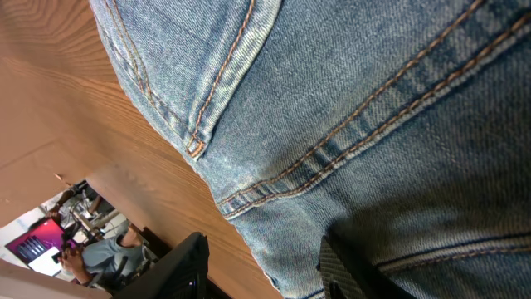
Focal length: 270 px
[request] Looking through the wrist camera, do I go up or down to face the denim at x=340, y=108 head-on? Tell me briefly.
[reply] Direction: up.
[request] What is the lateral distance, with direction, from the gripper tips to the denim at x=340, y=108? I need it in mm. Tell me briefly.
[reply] Approximately 20 millimetres right.
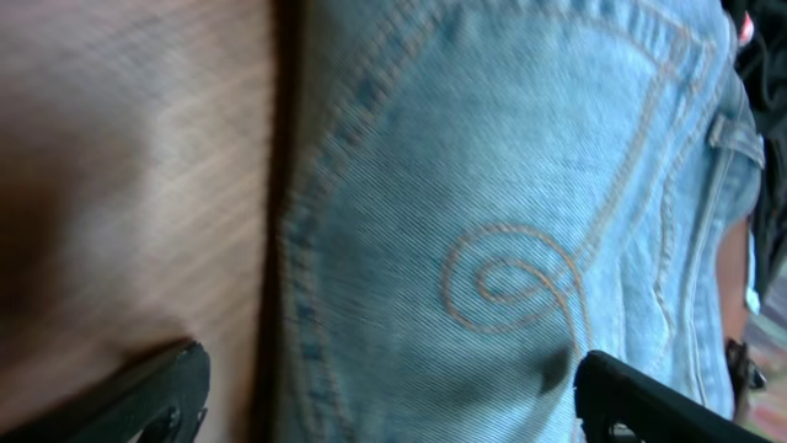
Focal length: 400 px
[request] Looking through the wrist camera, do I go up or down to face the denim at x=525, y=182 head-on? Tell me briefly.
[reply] Direction: up.
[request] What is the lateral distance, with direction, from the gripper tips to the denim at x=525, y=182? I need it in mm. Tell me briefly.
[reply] Approximately 29 millimetres right.
